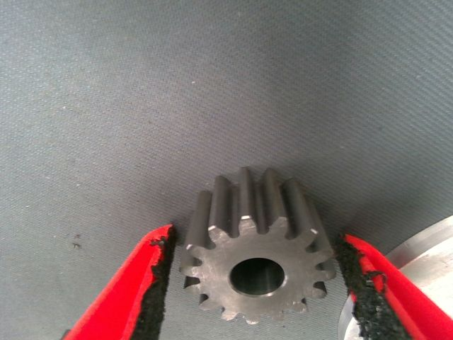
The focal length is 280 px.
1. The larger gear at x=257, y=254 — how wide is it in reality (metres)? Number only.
0.043
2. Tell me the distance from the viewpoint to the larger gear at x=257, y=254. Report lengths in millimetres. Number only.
73
